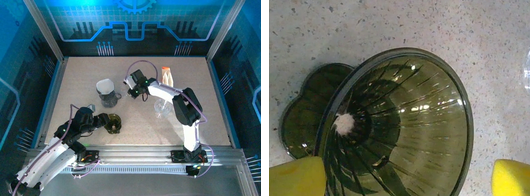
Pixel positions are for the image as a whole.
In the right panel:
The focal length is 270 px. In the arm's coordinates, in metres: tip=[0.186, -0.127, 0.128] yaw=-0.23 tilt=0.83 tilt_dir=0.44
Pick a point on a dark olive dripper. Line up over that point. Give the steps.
Dark olive dripper: pixel (398, 137)
Going straight down, the gripper lands at: (300, 125)
Error right in the image ≈ 0.061 m
Error up in the image ≈ -0.012 m
Image right, in the arm's axes = (cos(yaw), sin(yaw)) = (cos(-0.23), sin(-0.23)) = (0.974, -0.228)
Image up, in the arm's axes = (-sin(yaw), cos(yaw)) = (0.228, 0.974)
Move = error right × image right + error up × image up = 0.061 × (0.974, -0.228) + (-0.012) × (0.228, 0.974) = (0.057, -0.026) m
Goal = tip + move = (0.186, -0.127) + (0.057, -0.026) = (0.243, -0.153) m
Distance to move = √(0.057² + (-0.026)²) = 0.063 m
Lined up before the move (within 0.02 m)? 0.063 ≥ 0.02, so no
